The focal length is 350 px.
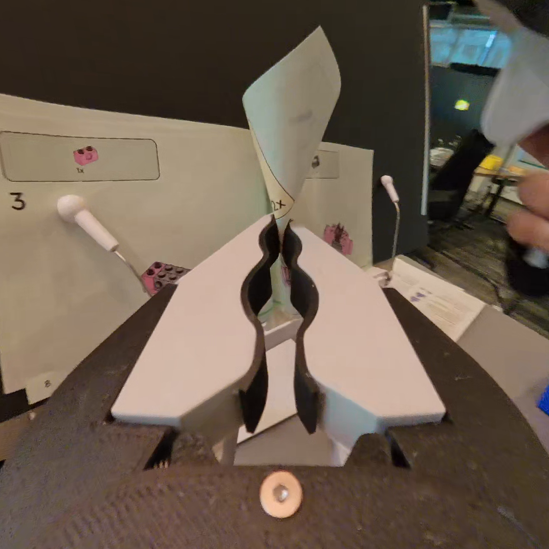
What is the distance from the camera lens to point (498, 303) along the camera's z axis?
2.440 metres

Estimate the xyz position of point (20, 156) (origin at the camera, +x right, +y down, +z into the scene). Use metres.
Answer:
(-0.088, -0.042, 0.123)

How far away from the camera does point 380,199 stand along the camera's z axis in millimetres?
310

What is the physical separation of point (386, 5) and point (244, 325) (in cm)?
32.4

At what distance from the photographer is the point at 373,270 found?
30.6 centimetres

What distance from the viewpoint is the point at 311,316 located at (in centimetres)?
9.9

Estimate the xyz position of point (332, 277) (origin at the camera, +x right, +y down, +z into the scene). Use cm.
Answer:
(1.7, 0.0, 9.9)

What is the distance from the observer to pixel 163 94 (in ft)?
0.503

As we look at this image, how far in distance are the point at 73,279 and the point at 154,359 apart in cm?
8.0

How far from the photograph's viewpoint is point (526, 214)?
180mm

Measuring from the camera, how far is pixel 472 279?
271.6 centimetres

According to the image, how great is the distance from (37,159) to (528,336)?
0.687 m

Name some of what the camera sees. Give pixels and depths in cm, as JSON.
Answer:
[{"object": "instruction booklet", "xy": [96, 245], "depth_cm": 14.1}]

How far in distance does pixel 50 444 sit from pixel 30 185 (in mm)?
99

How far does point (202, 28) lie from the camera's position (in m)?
0.162
